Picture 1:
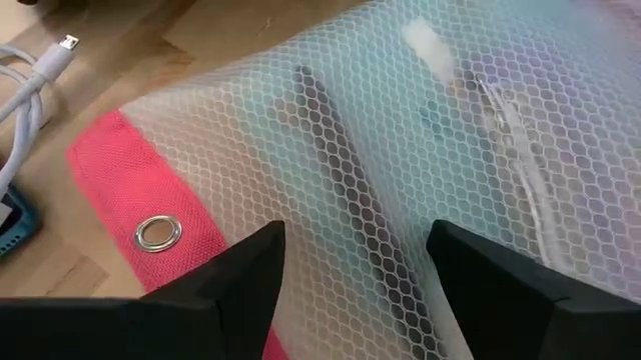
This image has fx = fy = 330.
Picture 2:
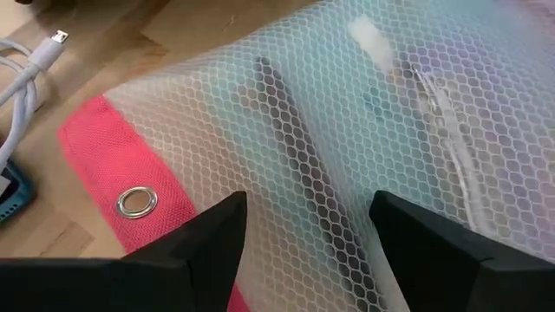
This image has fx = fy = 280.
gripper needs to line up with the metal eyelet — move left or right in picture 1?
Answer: Left
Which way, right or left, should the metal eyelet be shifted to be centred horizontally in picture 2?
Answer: Right
